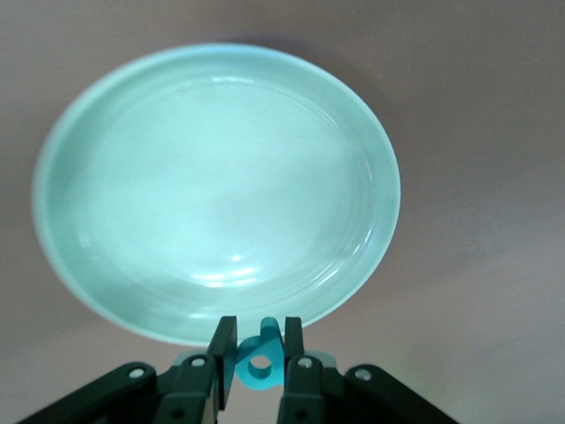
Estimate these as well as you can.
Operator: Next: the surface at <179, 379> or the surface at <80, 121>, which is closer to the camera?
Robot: surface at <179, 379>
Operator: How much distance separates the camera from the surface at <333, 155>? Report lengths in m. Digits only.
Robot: 0.200
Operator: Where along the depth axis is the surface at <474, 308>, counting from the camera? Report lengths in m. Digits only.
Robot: 0.317
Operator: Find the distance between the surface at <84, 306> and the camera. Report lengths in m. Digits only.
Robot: 0.237
